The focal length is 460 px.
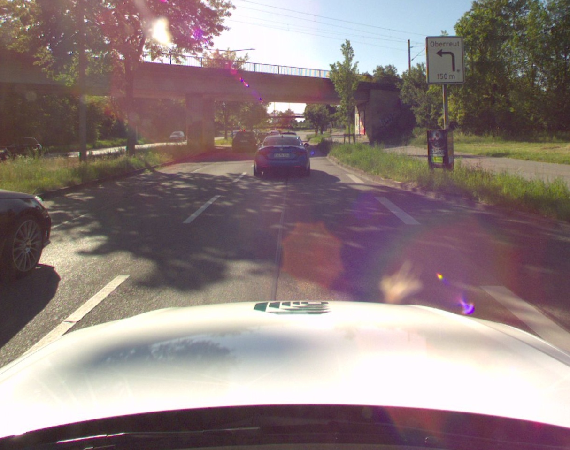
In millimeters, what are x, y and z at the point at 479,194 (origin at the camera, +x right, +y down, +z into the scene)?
(3964, -623, 9341)

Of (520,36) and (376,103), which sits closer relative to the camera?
(520,36)

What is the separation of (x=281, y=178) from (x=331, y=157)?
415 inches

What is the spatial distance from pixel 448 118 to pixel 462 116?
164 cm

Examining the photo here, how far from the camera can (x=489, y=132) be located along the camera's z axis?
34.5 meters

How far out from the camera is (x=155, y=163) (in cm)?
1875

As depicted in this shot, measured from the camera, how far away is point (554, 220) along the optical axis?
7246 mm

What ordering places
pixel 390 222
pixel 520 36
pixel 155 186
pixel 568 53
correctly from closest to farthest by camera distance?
1. pixel 390 222
2. pixel 155 186
3. pixel 568 53
4. pixel 520 36

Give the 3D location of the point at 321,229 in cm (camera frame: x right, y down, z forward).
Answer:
(57, 5, 717)

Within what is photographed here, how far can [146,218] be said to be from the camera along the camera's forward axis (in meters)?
7.98

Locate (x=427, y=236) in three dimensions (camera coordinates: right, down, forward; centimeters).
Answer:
(209, 14, 683)

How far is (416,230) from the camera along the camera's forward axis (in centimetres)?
722

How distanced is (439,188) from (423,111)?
1227 inches

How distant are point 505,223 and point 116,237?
609 centimetres

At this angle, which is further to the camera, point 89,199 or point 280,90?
point 280,90

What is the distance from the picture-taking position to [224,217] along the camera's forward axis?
821cm

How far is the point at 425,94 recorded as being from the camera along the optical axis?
41896 millimetres

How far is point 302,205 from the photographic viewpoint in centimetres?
933

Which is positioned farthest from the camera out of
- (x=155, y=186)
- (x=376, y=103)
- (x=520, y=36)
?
(x=376, y=103)

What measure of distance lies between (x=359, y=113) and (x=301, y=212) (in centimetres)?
4793

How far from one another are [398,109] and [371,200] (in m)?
37.5

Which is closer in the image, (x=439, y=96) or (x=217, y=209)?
(x=217, y=209)

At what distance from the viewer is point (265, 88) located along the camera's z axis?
1481 inches
